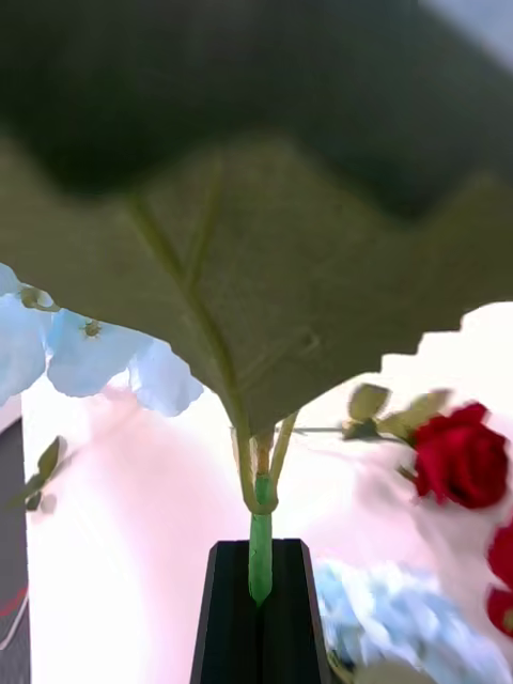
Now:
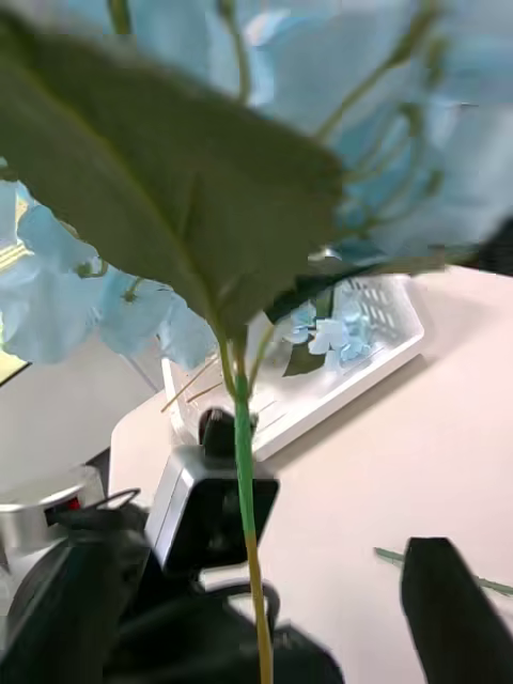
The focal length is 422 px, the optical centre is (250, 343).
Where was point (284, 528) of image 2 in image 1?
[169, 427]
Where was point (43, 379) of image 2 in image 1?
out of view
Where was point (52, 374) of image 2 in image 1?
out of view
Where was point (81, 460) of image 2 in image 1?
out of view
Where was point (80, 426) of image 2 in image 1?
out of view
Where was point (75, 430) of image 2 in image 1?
out of view
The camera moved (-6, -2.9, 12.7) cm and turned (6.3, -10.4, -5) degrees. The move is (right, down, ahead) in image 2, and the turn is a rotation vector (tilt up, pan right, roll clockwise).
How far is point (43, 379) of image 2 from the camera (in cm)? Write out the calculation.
Match in image 1: out of view, so can't triangulate
Depth by eye ≈ 228.3 cm
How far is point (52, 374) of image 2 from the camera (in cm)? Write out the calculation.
Match in image 1: out of view, so can't triangulate
Depth by eye ≈ 229.0 cm
